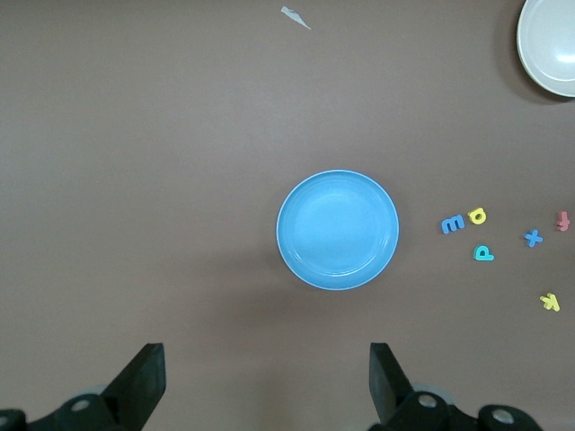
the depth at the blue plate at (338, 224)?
Looks like 57.7 centimetres.
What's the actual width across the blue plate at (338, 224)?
My estimate is 19.6 centimetres.
